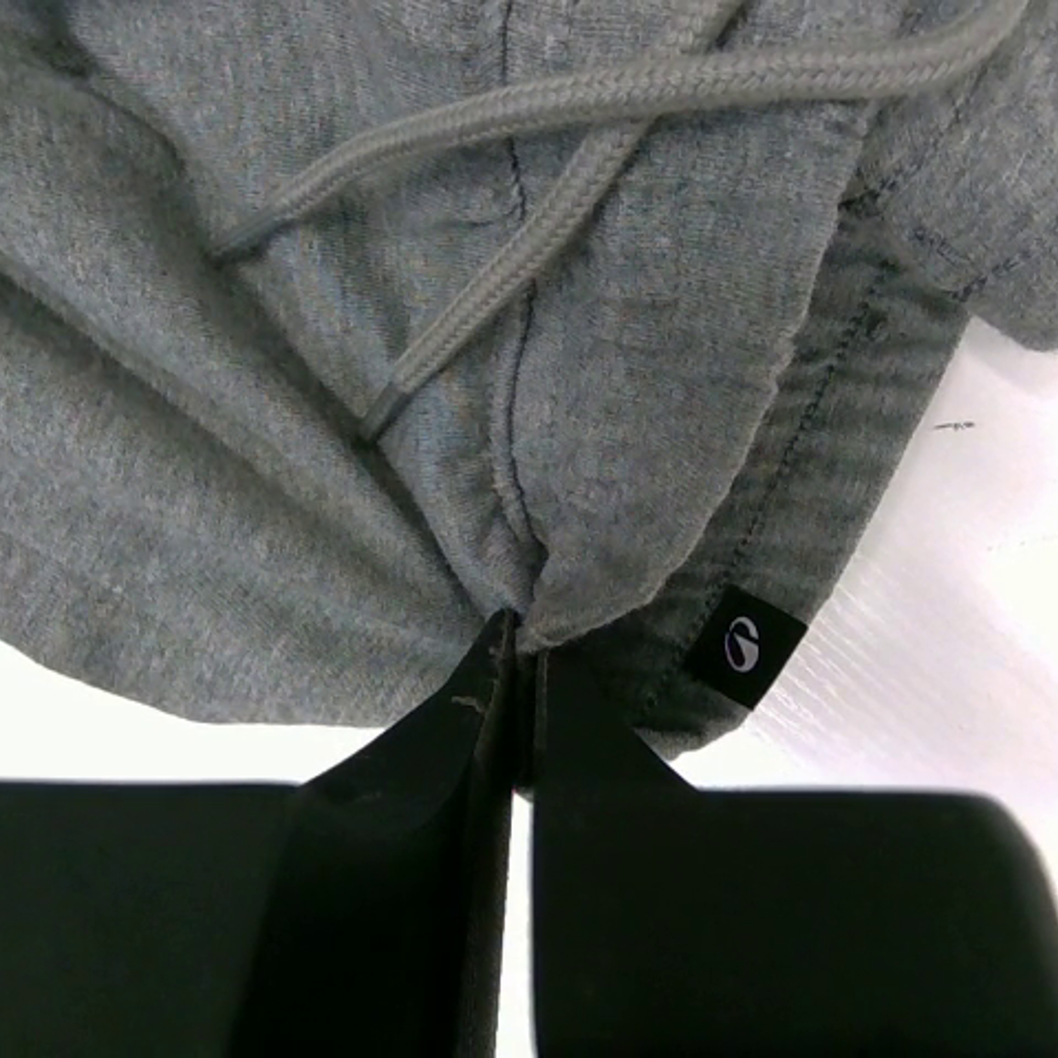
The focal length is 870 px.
**Question:** For my lab report, what is the width of the small black label in mm?
**Answer:** 15 millimeters

**Question:** Looking at this photo, what's the depth of the small black label?
A) 149 millimeters
B) 86 millimeters
C) 259 millimeters
D) 50 millimeters
**Answer:** A) 149 millimeters

**Question:** What distance is the drawstring from the camera at?
A) 206 millimeters
B) 111 millimeters
**Answer:** B) 111 millimeters

